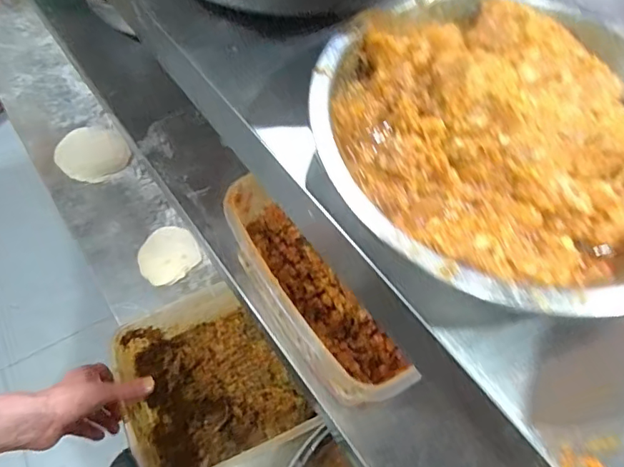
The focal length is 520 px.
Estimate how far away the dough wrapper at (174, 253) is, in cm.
84.7
